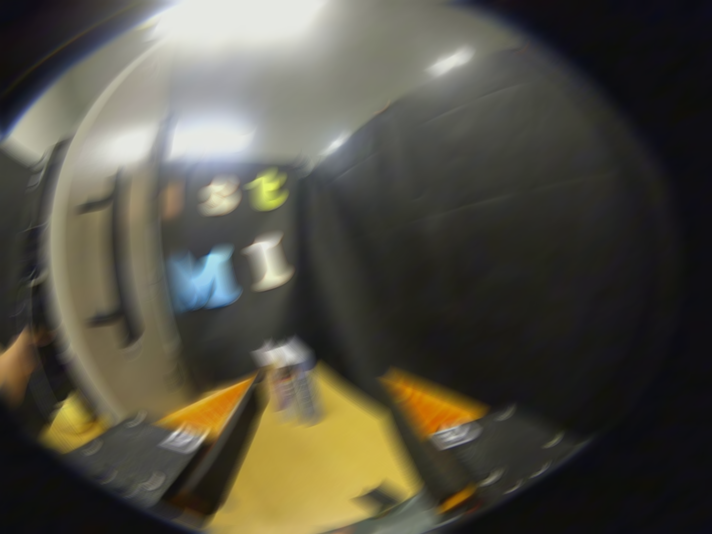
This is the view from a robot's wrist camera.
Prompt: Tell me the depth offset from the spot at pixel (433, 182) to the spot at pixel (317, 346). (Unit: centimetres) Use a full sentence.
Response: Taking the spot at pixel (433, 182) as the reference, the spot at pixel (317, 346) is farther away by 47.5 centimeters.

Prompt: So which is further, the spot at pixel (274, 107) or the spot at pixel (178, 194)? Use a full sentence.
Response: Of the pair the spot at pixel (274, 107) and the spot at pixel (178, 194), the one farther out is the spot at pixel (274, 107).

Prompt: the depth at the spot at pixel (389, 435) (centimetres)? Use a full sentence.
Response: In camera coordinates, the spot at pixel (389, 435) has a depth of 45.6 centimeters.

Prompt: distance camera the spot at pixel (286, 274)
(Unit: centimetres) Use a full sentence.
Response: In camera coordinates, the spot at pixel (286, 274) has a depth of 118.5 centimeters.

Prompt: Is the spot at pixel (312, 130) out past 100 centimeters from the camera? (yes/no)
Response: Yes.

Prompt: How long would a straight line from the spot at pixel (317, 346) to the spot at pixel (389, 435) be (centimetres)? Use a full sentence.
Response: The spot at pixel (389, 435) lies at a distance from the spot at pixel (317, 346) of about 78.8 centimeters.

